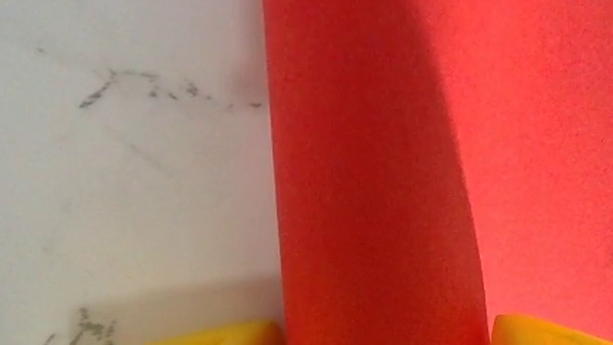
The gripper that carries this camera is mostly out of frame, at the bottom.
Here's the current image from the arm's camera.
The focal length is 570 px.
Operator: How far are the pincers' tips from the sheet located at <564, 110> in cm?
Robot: 5.1
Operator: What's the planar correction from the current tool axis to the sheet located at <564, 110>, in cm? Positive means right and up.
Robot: 3.2, 3.2
